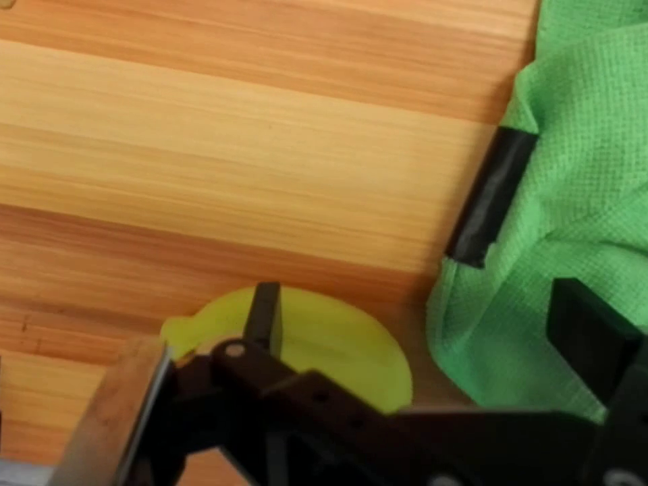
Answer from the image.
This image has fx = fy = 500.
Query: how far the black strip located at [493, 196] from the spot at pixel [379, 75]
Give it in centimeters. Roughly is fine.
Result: That's roughly 6 centimeters.
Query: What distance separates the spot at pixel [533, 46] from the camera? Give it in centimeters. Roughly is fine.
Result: About 18 centimeters.
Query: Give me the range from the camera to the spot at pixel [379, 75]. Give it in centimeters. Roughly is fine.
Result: Roughly 19 centimeters from the viewpoint.
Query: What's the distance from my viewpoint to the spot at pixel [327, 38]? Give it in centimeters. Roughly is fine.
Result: Close to 18 centimeters.
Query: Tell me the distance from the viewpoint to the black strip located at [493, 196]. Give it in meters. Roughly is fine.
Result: Looks like 0.18 meters.
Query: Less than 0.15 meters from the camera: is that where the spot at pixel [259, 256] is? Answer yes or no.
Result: No
